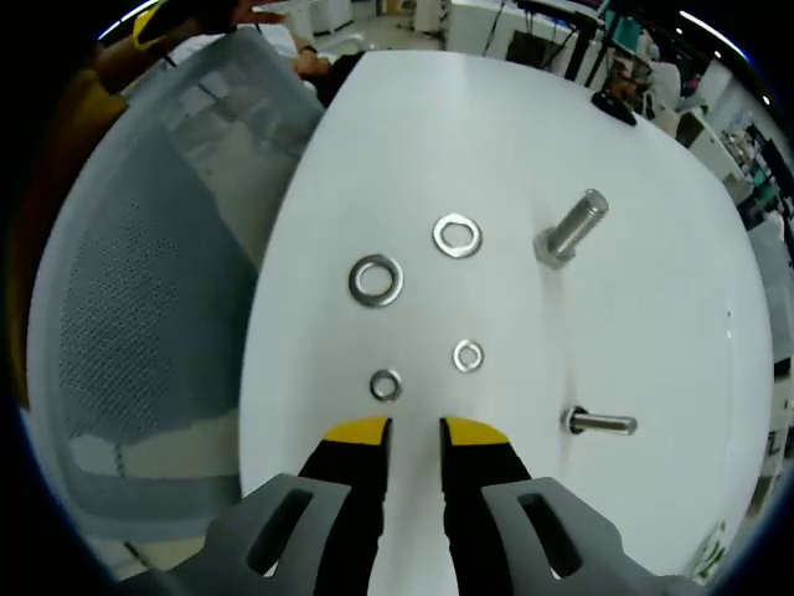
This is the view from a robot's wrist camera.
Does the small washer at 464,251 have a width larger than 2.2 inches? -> No.
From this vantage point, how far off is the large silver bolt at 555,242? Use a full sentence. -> The z-distance from the camera to the large silver bolt at 555,242 is 6 inches.
